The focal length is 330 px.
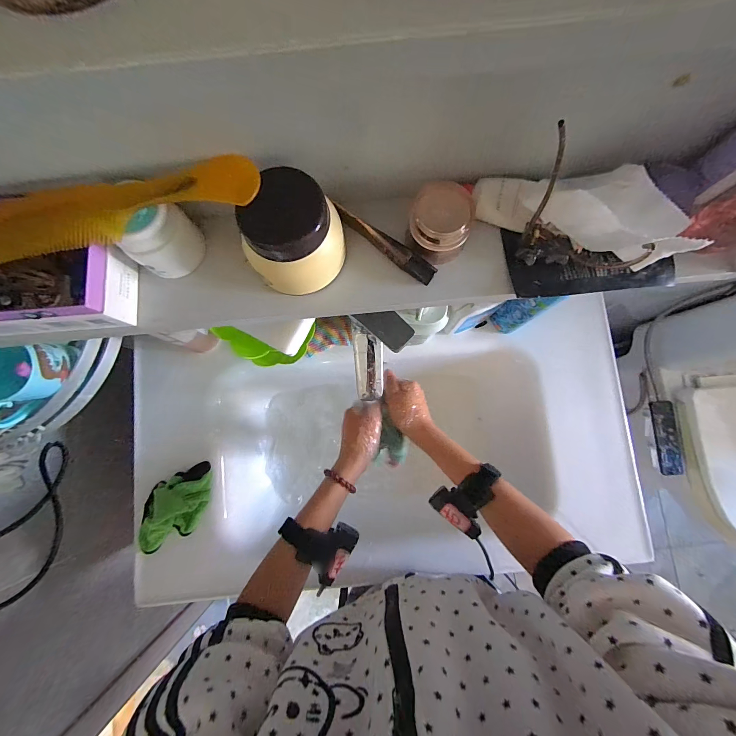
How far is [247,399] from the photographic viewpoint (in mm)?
593

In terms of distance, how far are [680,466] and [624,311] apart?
44.9cm

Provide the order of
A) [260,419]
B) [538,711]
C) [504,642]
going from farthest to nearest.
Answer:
[260,419], [504,642], [538,711]

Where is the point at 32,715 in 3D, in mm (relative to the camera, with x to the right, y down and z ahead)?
(-510, 528, 501)

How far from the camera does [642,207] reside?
0.264 metres

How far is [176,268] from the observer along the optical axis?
0.284 meters

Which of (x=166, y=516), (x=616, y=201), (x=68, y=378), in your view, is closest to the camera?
(x=616, y=201)

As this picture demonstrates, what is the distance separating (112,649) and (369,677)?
714mm

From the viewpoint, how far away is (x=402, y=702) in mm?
201

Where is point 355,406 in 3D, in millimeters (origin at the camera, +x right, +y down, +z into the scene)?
(-17, 56, 474)

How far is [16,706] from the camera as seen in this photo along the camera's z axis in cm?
48.5

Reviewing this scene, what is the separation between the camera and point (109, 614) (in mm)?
639

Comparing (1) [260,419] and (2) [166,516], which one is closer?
(2) [166,516]

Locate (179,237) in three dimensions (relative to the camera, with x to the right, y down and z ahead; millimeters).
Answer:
(-154, -106, 269)

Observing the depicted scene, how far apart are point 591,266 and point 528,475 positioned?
37.9cm

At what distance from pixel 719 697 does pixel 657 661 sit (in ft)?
0.086

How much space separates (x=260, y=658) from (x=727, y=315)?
108.5 cm

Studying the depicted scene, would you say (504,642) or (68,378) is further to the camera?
(68,378)

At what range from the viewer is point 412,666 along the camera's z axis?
0.222 m

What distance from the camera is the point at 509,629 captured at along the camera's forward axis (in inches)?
11.10

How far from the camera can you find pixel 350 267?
0.295 meters

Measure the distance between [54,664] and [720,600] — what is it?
1.955 meters

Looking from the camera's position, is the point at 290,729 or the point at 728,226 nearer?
the point at 290,729
